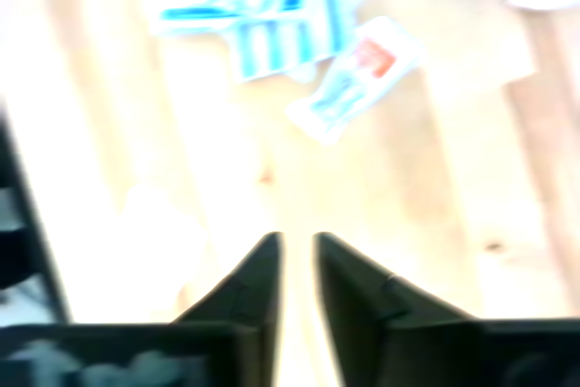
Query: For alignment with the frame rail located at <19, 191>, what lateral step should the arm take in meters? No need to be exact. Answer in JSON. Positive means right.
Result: {"right_m": -0.20}
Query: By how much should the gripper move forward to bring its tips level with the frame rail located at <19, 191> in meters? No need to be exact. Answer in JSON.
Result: {"answer_m": 0.15}
